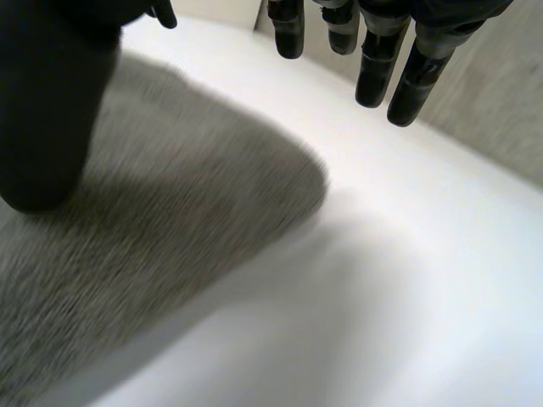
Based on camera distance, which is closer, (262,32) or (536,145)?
(536,145)

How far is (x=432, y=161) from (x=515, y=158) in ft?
0.688

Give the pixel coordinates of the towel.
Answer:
(162,220)

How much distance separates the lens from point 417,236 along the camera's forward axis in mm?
283

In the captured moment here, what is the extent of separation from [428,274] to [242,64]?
443 millimetres

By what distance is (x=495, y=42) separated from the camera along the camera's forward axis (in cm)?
54.6

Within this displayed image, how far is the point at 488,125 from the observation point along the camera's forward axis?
572 mm

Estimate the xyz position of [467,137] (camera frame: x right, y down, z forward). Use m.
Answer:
(0.358, -0.114, 0.599)

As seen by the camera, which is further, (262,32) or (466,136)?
(262,32)

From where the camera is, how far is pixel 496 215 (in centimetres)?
37.3

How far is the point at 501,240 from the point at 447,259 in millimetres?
99

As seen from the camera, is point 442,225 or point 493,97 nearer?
point 442,225

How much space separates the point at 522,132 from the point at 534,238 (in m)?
0.269

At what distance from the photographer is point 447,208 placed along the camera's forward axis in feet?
1.130

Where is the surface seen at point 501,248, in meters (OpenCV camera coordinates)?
(0.219, 0.045, 0.311)

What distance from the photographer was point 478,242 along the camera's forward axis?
30.5 cm

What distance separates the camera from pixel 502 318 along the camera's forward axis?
23.5cm

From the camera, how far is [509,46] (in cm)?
53.4
